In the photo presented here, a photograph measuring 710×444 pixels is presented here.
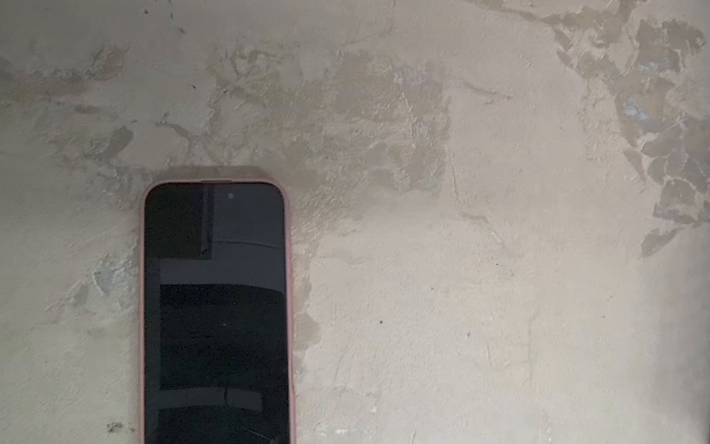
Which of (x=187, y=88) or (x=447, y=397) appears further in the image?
(x=187, y=88)

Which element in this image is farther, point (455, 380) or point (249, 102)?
point (249, 102)

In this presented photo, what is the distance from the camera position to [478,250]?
0.841 feet

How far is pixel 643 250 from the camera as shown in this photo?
26.4 centimetres

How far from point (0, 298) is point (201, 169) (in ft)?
0.352

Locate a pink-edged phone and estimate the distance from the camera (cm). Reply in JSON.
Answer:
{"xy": [218, 332], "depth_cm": 23.8}

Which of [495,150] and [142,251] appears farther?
[495,150]

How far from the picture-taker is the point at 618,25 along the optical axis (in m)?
0.290

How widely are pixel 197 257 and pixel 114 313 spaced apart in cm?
4.7

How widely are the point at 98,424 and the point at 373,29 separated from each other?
0.811ft

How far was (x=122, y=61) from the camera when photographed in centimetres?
26.4

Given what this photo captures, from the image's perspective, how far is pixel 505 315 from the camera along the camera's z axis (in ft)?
0.823

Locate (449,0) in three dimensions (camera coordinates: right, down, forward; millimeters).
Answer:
(63, -132, 282)

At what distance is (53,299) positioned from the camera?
24.4 cm

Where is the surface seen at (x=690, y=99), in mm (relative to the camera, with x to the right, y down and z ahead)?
(244, -84, 285)

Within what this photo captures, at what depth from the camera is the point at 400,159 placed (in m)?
0.263

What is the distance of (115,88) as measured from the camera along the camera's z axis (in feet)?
0.856

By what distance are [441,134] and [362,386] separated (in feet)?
0.482
